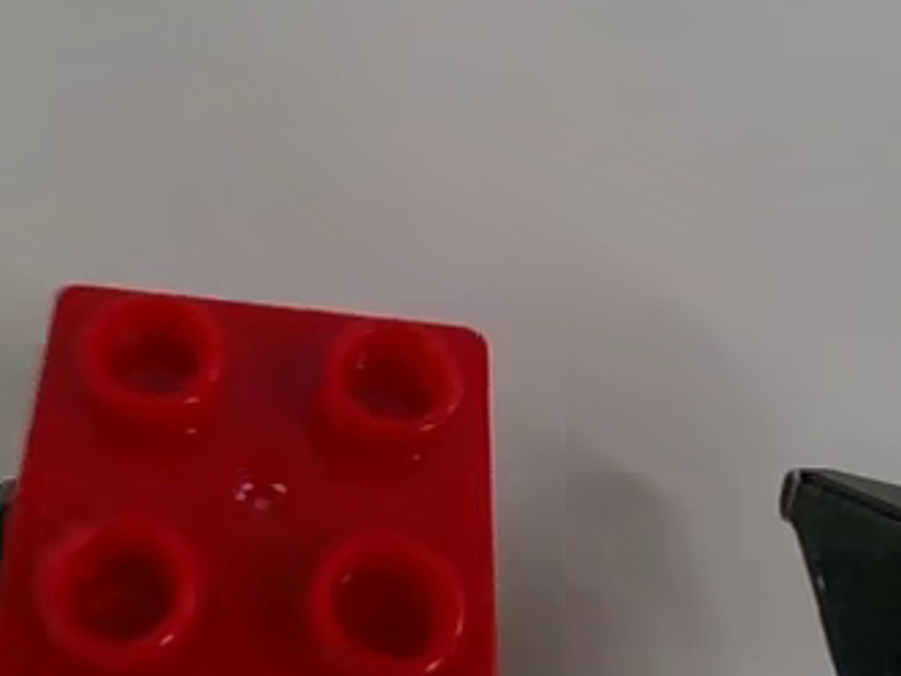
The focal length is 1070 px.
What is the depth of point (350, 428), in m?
0.080
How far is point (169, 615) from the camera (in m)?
0.072
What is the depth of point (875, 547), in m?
0.085
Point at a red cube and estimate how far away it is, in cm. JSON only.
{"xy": [244, 566], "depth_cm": 7.6}
